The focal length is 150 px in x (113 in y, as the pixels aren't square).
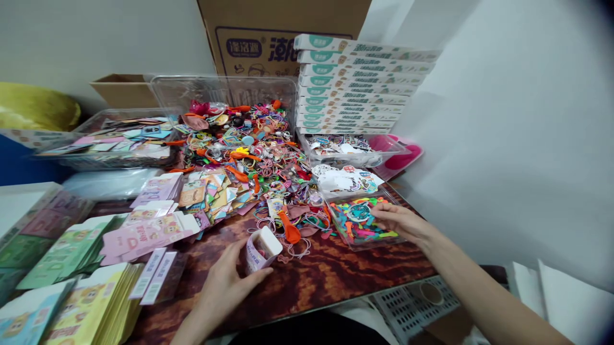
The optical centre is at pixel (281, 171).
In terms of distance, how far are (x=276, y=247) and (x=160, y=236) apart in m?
0.265

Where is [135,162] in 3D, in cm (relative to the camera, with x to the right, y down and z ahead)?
(-51.7, -4.1, 53.4)

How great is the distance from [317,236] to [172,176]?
488mm

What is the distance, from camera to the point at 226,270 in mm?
244

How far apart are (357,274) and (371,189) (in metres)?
0.288

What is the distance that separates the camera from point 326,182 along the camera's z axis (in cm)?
46.4

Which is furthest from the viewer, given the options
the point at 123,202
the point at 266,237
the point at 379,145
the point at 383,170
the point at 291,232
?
the point at 383,170

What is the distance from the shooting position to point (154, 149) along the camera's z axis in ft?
1.694

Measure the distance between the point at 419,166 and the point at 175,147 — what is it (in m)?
1.185

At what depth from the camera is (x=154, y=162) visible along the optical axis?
552 mm

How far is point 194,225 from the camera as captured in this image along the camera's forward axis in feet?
1.218

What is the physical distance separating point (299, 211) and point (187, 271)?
303 mm

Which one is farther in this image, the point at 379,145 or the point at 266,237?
the point at 379,145

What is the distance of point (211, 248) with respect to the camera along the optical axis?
367 millimetres

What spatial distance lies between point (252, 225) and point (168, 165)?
0.446 meters

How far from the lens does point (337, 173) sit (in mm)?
491

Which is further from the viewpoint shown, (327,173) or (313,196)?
(327,173)

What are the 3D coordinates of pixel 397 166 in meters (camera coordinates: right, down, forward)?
(0.613, -0.033, 0.801)

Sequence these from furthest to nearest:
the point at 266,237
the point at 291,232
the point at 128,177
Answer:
1. the point at 128,177
2. the point at 291,232
3. the point at 266,237

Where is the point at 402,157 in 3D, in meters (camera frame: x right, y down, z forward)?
(0.608, -0.090, 0.757)

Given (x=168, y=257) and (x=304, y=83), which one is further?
(x=304, y=83)

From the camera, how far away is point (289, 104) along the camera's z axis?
22.23 inches

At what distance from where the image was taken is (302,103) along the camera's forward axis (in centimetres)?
48.1
